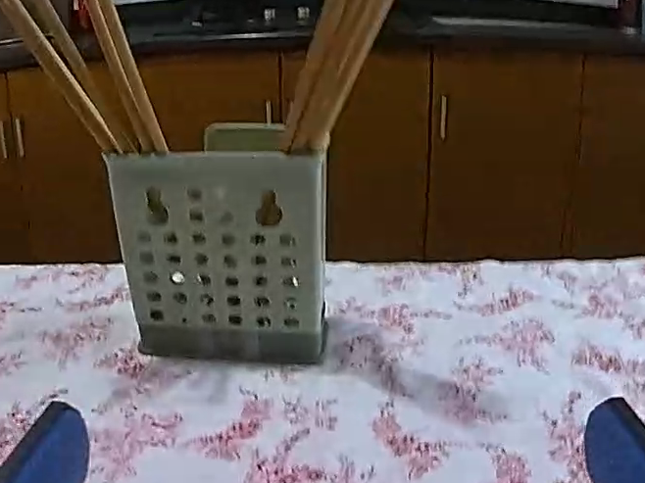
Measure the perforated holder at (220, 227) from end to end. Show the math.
True size ≈ 15.5 cm
Opposite edges: (216, 124), (216, 358)
Size in the image = 358 - 124 = 234 px
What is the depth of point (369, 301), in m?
0.467
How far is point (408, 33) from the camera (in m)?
1.422
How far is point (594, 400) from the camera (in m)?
0.347
